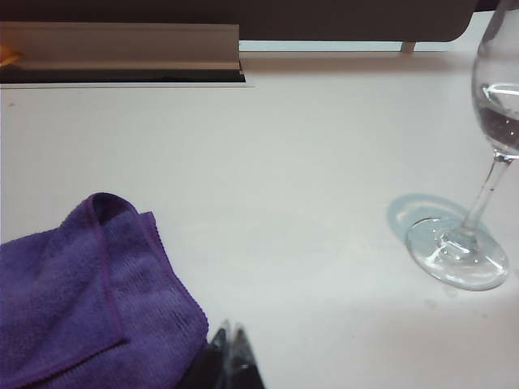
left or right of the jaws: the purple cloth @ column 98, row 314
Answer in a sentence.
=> Pretty sure it's left.
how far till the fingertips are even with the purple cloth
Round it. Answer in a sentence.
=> It's 9 cm.
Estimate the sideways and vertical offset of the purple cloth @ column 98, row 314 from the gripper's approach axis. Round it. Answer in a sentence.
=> Shift 9 cm left and 9 cm down.
